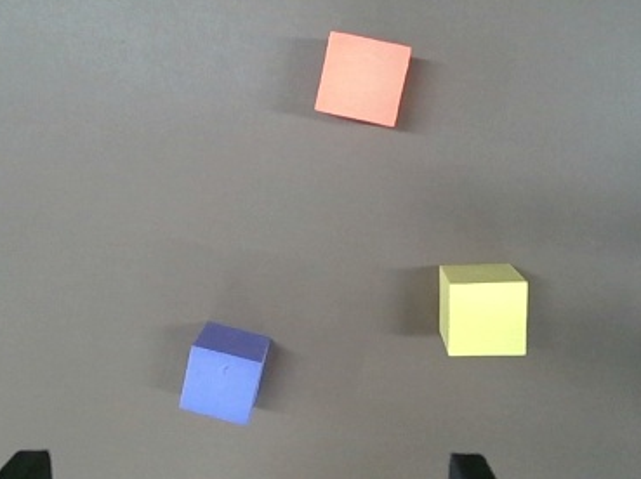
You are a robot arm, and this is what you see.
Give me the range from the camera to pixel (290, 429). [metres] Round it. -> 0.63
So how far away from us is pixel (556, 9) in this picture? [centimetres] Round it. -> 55
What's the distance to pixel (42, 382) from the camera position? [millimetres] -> 633
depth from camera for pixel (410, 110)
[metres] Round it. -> 0.57
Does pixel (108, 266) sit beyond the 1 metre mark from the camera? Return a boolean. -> false
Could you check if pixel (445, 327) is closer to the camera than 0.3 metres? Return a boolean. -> false
